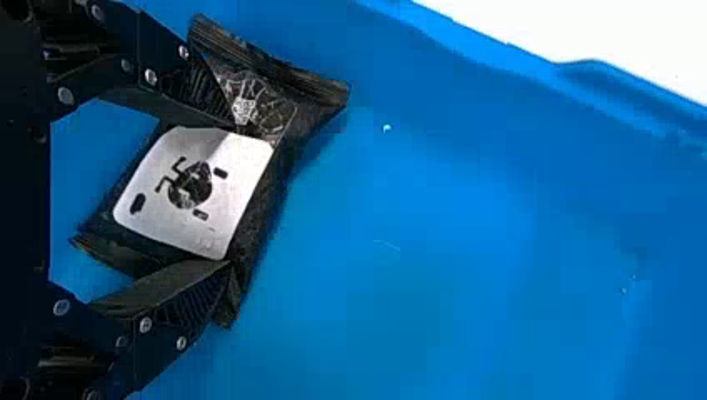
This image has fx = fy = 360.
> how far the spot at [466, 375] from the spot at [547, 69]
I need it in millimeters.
147 mm
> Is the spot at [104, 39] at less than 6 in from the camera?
Yep
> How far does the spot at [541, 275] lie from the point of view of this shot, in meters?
0.191 m
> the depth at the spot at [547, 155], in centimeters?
17.7 cm
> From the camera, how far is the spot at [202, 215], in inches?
6.9 in
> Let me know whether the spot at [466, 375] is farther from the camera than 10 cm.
Yep
